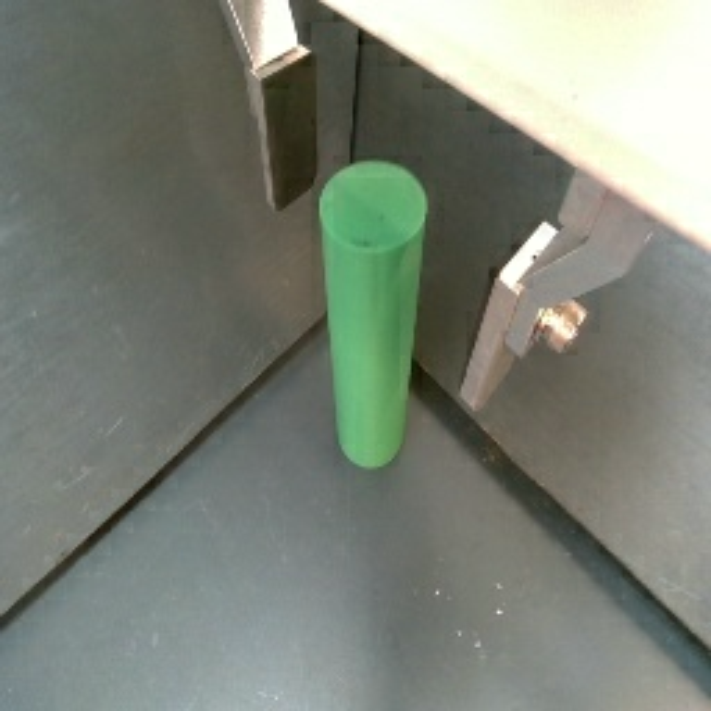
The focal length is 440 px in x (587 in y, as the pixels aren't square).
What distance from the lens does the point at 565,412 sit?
178 mm

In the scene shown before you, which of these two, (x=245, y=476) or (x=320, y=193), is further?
(x=320, y=193)

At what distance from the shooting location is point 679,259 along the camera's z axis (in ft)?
0.524

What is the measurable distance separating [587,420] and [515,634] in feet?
0.227

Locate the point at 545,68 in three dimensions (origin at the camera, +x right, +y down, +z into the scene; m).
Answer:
(0.031, -0.035, 0.068)

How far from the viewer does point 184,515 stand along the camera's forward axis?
7.57 inches

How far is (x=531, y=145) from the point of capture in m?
0.189

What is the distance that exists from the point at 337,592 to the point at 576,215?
0.137 metres

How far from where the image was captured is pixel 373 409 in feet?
0.559

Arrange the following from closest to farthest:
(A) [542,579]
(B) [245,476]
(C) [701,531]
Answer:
1. (C) [701,531]
2. (A) [542,579]
3. (B) [245,476]

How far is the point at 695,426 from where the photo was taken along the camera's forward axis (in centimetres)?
15.5

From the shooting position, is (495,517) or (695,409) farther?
(495,517)

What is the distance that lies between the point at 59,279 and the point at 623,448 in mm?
228

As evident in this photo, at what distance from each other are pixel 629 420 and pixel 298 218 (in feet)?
0.533

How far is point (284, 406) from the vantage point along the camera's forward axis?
0.712 ft

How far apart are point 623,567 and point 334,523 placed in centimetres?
11.9

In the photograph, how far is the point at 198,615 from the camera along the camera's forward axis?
0.173 meters

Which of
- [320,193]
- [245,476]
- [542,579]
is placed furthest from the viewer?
[320,193]

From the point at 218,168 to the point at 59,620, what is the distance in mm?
159

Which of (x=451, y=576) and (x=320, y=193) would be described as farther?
(x=320, y=193)

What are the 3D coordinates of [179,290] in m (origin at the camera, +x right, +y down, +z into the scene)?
(-0.076, -0.023, 0.196)

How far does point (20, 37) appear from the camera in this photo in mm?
166

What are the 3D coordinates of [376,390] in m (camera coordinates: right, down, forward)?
(0.011, 0.009, 0.163)
